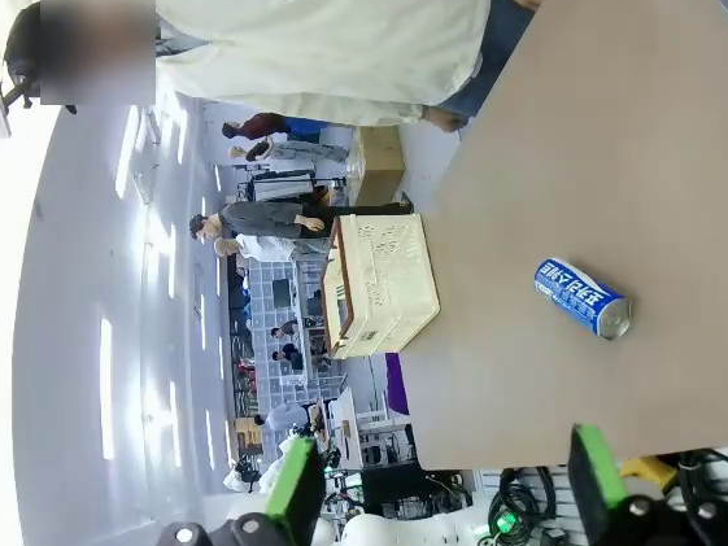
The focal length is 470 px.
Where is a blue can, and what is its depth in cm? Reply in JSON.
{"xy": [601, 309], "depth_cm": 40.1}
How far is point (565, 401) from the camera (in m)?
0.516
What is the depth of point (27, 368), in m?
2.073
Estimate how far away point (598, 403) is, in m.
0.468
